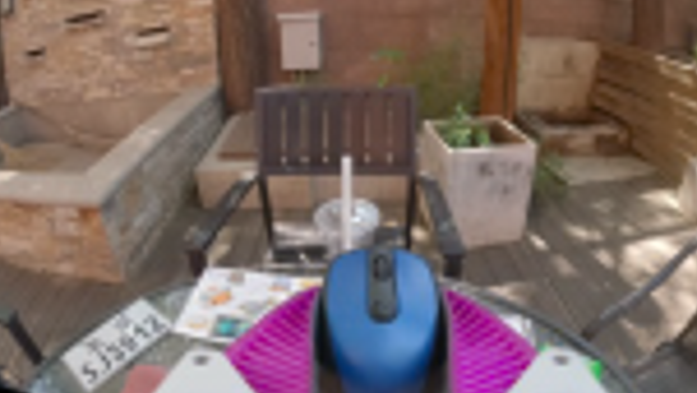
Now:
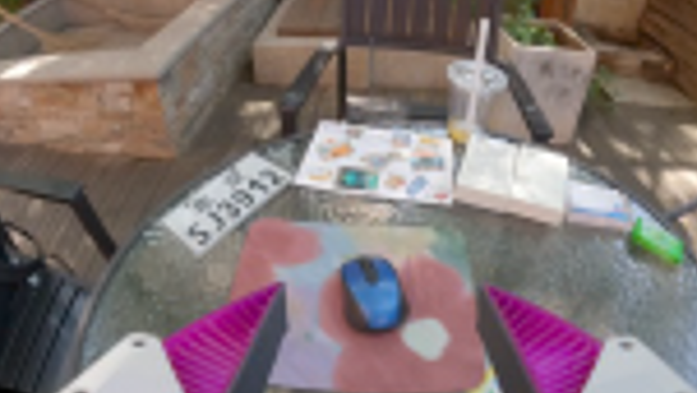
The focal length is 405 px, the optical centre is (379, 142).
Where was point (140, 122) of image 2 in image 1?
[89, 247]
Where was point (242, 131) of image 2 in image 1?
[187, 257]
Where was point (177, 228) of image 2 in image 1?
[74, 365]
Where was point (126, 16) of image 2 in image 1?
[83, 134]
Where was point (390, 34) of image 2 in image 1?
[306, 161]
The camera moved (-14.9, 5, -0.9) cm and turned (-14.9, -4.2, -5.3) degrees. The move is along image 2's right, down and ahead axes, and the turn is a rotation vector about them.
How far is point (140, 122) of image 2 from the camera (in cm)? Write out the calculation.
Same point in image 1: (89, 247)
Lens distortion: too large to triangulate
Depth ≈ 151.8 cm
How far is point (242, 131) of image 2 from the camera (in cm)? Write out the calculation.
Same point in image 1: (187, 257)
Lens distortion: too large to triangulate
Depth ≈ 182.5 cm
